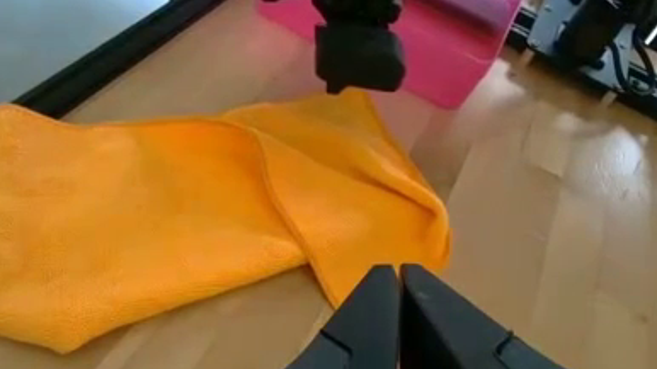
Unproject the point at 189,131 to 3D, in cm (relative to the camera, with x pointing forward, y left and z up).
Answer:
(42.4, 10.5, 4.0)

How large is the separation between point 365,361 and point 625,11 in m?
0.66

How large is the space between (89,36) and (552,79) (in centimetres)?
173.8

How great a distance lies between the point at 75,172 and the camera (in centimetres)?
37.4

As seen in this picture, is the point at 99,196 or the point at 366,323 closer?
the point at 366,323

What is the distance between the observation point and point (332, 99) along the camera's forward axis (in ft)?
1.65

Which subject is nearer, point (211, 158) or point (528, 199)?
point (211, 158)

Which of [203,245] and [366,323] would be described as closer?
[366,323]

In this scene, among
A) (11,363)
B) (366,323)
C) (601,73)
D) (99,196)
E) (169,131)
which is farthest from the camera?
(601,73)

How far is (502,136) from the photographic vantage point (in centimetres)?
55.6

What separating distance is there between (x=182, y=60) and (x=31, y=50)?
1601mm

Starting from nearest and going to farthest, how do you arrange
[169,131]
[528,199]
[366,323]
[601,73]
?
[366,323], [169,131], [528,199], [601,73]

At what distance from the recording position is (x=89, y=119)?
0.43 m

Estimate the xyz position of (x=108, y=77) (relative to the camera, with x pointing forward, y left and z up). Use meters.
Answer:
(0.457, 0.180, 0.087)

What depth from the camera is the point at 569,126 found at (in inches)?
23.77

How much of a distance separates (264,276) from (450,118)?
0.914 feet

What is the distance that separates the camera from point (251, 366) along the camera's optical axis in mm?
331

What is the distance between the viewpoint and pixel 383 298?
0.09 m

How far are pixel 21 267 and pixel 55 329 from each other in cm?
4.4

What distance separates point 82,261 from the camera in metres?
0.33

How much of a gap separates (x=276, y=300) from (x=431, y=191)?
16.2 centimetres

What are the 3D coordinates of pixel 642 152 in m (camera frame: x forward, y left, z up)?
(0.610, -0.355, 0.037)

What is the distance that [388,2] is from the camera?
0.41 m
